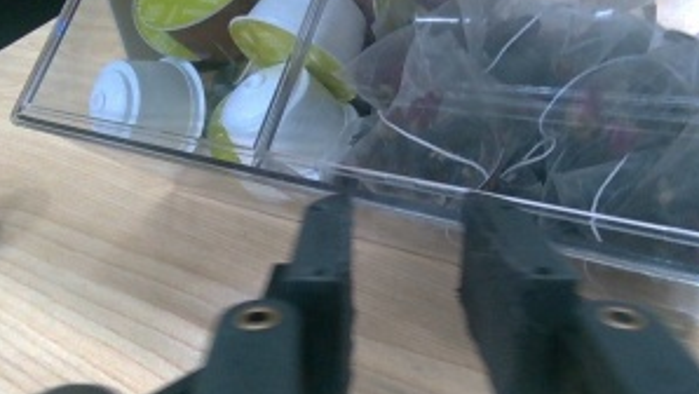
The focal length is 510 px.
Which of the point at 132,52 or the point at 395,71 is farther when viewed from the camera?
the point at 132,52

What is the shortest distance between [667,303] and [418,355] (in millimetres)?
84

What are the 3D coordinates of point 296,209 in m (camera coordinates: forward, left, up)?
(0.249, 0.025, -0.006)

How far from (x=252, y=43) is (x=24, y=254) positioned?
18.2 cm

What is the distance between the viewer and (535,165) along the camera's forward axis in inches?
5.54

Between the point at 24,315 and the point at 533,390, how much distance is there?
246 mm

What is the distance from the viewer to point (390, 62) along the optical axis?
180 millimetres

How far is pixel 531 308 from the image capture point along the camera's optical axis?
0.074 metres

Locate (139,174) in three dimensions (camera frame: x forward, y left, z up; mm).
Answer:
(304, 123, 13)

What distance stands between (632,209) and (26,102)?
0.747 feet

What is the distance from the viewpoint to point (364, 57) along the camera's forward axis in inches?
7.28

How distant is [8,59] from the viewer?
0.509 m

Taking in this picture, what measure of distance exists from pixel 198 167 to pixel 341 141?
0.051 meters

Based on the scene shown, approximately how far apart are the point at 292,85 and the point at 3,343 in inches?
7.01

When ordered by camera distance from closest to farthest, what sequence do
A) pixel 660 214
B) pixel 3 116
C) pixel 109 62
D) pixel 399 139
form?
pixel 660 214, pixel 399 139, pixel 109 62, pixel 3 116

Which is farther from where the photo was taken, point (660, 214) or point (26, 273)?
point (26, 273)

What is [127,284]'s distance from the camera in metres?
0.240

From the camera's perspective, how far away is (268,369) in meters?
0.060

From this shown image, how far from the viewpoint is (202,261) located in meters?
0.239

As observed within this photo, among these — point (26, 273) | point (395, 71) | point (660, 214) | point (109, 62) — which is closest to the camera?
point (660, 214)

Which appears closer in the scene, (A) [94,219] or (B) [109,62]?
(B) [109,62]

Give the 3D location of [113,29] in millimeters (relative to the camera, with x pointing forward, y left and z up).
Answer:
(238, 108, 77)

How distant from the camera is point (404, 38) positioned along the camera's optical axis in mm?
179
